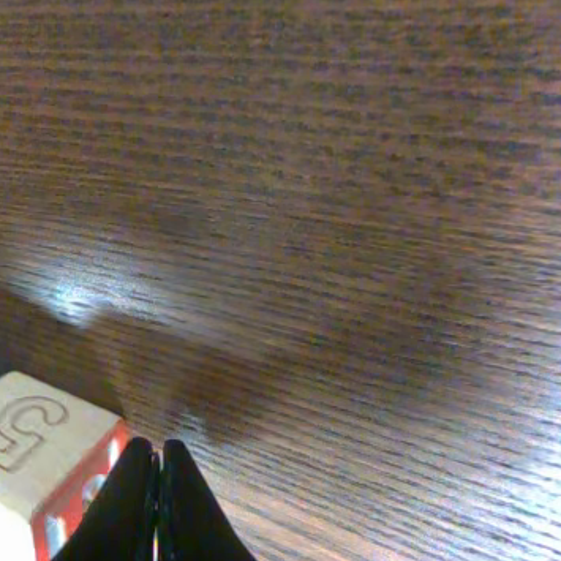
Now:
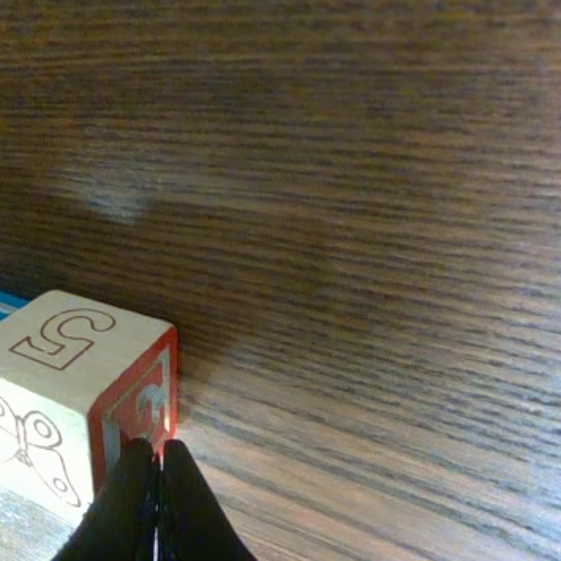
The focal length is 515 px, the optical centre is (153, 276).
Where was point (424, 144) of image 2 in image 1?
[341, 285]
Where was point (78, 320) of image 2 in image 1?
[32, 410]
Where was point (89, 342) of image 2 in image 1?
[39, 437]
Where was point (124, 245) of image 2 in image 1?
[77, 336]
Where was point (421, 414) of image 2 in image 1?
[348, 519]
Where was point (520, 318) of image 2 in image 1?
[432, 447]
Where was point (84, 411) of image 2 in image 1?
[28, 518]
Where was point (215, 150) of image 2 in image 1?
[156, 265]
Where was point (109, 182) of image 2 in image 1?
[62, 279]
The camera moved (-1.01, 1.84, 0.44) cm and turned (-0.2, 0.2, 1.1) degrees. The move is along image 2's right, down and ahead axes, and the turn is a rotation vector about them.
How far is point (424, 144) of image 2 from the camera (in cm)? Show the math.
In image 1: (341, 285)
Lens distortion: small
Corrected for the turn = (341, 285) rotated by (0.2, -0.2, -1.1) degrees = (339, 280)
Disparity in y = 280 − 144 = 136 px
Pixels from centre = 280 − 276 = 4 px
Depth = (focal length × move down − pixels from centre × move ahead) ÷ disparity = (515 × 1.84 − 4 × 0.44) ÷ 136 = (947.6 − 1.76) ÷ 136 = 945.84 ÷ 136 = 7.0 cm
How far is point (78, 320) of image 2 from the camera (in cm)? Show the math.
In image 1: (32, 410)
Lens distortion: small
Corrected for the turn = (32, 410) rotated by (0.2, -0.2, -1.1) degrees = (33, 411)
Disparity in y = 411 − 320 = 91 px
Pixels from centre = 411 − 276 = 135 px
Depth = (focal length × move down − pixels from centre × move ahead) ÷ disparity = (515 × 1.84 − 135 × 0.44) ÷ 91 = (947.6 − 59.4) ÷ 91 = 888.2 ÷ 91 = 9.8 cm
